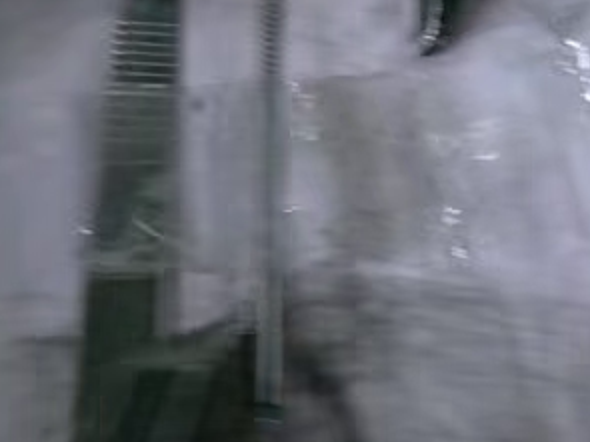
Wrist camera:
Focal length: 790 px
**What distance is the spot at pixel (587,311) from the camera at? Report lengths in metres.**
From the viewpoint of this photo, the spot at pixel (587,311) is 0.103 metres away.

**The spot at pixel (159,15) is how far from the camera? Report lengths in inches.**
The spot at pixel (159,15) lies at roughly 5.1 inches from the camera.

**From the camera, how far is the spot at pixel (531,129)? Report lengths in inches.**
From the viewpoint of this photo, the spot at pixel (531,129) is 4.6 inches away.

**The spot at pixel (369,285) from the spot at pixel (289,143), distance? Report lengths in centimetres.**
The distance of the spot at pixel (369,285) from the spot at pixel (289,143) is about 2.6 centimetres.

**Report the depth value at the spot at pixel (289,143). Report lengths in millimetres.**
The spot at pixel (289,143) is at a depth of 117 millimetres.

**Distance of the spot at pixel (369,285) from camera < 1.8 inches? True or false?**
False.

